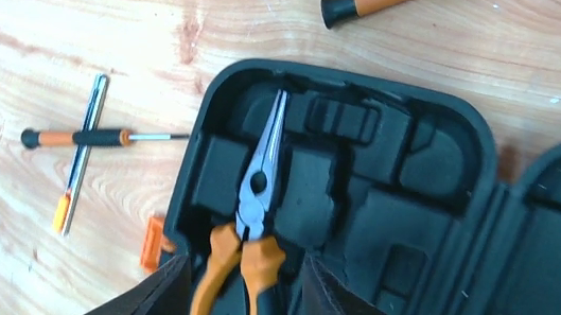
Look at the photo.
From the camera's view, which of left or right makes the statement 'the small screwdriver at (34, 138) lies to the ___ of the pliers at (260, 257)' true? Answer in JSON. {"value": "left"}
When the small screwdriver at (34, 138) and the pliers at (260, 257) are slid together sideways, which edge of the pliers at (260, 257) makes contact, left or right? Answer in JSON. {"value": "left"}
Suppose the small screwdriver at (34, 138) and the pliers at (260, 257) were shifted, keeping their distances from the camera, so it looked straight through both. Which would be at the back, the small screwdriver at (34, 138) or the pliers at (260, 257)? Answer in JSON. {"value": "the small screwdriver"}
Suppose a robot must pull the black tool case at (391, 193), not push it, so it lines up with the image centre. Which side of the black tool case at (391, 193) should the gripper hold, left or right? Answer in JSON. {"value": "left"}
